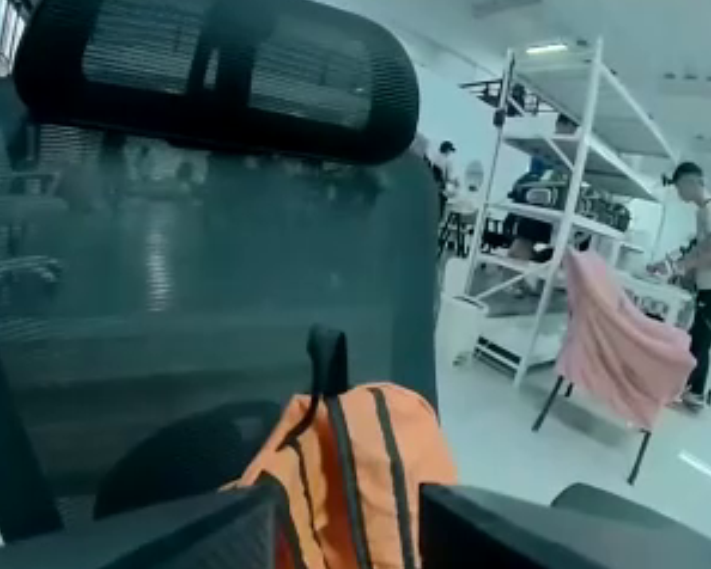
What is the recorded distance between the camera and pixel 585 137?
1.641 meters

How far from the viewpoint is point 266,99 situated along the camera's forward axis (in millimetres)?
301

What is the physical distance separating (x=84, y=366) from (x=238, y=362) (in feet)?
0.427

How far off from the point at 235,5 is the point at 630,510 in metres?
0.645

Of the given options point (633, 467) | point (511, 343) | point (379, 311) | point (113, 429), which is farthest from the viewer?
point (511, 343)

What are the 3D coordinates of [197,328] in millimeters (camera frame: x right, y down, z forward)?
(-136, 37, 295)

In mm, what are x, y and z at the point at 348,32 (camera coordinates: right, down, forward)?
(-7, -253, 327)

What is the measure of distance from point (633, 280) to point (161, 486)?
8.515 ft

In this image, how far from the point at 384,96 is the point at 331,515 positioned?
384mm

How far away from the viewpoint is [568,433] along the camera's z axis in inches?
62.40

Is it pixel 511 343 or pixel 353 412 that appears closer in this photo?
pixel 353 412

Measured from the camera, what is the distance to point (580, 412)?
1.797m

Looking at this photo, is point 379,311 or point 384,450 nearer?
point 384,450

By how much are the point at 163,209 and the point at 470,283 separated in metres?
2.213

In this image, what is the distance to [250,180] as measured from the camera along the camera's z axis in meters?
0.327

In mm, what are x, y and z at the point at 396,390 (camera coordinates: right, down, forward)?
(32, 85, 279)

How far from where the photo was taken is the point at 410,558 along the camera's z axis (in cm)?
23.7

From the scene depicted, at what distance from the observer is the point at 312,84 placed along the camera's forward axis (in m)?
0.316

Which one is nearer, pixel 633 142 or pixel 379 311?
pixel 379 311

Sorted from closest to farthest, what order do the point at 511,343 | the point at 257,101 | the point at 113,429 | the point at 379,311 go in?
the point at 113,429 < the point at 257,101 < the point at 379,311 < the point at 511,343

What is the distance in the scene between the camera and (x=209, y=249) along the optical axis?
0.994 ft

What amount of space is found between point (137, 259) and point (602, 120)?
122.27 inches

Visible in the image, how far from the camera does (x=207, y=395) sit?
297 millimetres
